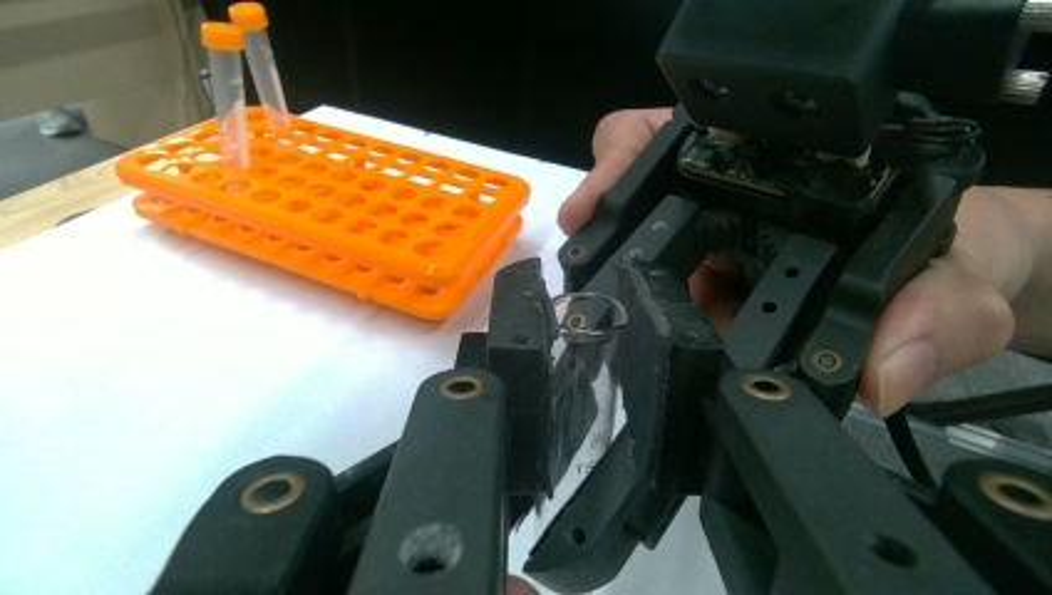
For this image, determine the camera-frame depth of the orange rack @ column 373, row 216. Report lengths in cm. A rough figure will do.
Somewhere near 31 cm.
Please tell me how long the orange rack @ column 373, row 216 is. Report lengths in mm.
Around 247 mm long.
